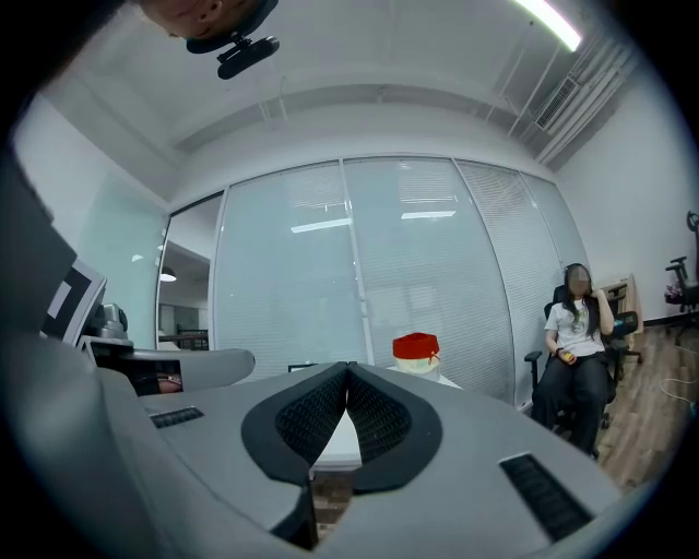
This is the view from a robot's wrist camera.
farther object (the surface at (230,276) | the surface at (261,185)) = The surface at (261,185).
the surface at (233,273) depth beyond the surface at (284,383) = 0.95 m.
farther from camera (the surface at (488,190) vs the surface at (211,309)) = The surface at (488,190).
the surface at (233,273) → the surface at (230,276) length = 0.03 m.
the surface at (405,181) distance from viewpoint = 1.15 m.
